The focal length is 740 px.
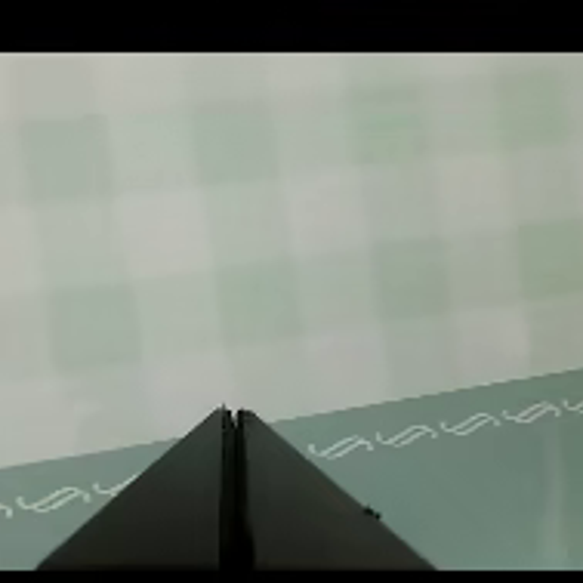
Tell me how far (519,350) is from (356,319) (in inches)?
3.49

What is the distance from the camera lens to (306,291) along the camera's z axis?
357 mm

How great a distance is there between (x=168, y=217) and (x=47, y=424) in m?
0.109

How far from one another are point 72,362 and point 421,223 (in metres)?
0.180

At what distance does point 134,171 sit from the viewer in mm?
339

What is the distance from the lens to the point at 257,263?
35.1 centimetres

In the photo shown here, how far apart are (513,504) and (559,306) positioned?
104 mm

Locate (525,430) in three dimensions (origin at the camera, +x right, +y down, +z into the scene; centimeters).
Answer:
(12.0, 7.1, 38.4)

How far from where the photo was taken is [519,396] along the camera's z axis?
0.383 metres

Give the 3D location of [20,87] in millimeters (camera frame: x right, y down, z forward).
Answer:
(-121, -91, 327)

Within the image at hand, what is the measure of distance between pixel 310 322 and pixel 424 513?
113mm

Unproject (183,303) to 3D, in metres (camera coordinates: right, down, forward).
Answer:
(-0.050, 0.006, 0.342)

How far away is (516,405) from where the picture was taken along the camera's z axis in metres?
0.383

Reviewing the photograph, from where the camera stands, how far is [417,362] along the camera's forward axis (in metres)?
0.370

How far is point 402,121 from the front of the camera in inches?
14.60

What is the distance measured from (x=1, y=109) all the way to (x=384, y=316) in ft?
0.660

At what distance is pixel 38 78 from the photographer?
0.329 metres

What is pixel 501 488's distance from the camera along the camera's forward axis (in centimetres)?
38.1
